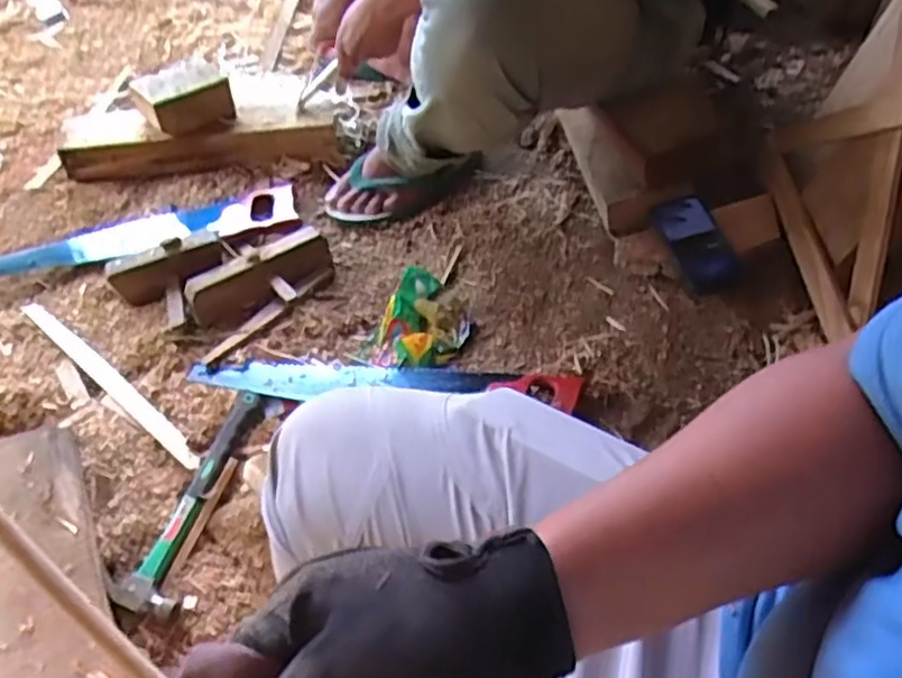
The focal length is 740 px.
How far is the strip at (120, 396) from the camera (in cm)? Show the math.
Edge pixels: (30, 304), (198, 465)
Real size ≈ 28.1 cm
Size in pixels = √((198 − 30)² + (465 − 304)²) = 233 px
Distance from the camera = focal length × real size ÷ size in pixels = 740 × 28.1 ÷ 233 = 89.2 cm
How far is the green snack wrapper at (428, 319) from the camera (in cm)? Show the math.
Edge pixels: (420, 266), (420, 366)
Real size ≈ 12.5 cm
Size in pixels = 366 − 266 = 100 px
Distance from the camera = focal length × real size ÷ size in pixels = 740 × 12.5 ÷ 100 = 92.5 cm
